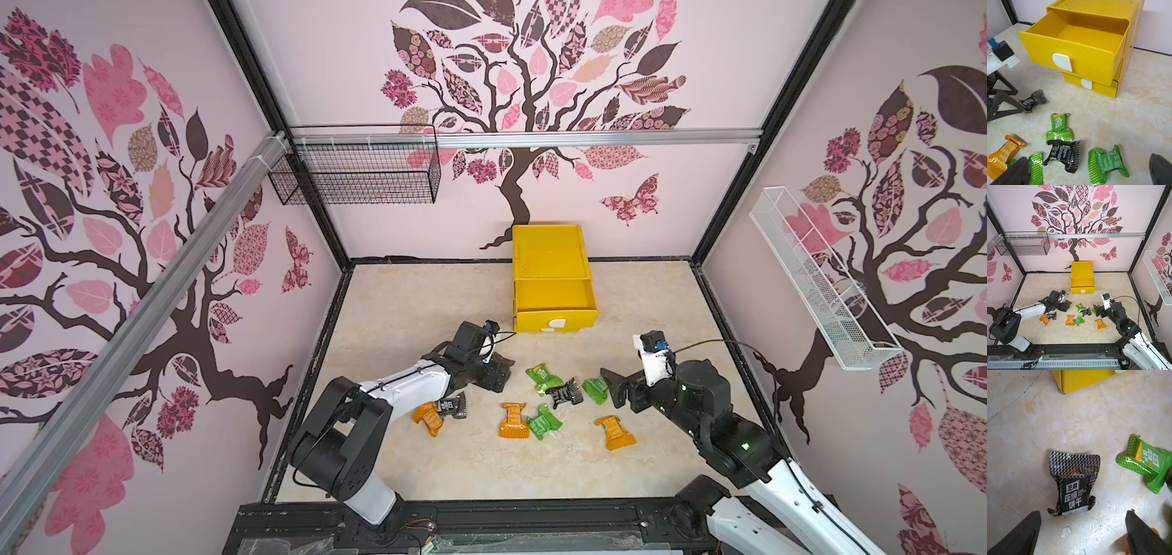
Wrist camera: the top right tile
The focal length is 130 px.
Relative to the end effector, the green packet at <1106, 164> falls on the right.
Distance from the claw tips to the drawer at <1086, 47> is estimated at 148 mm.
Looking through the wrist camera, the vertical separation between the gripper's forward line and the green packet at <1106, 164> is 169 mm down.
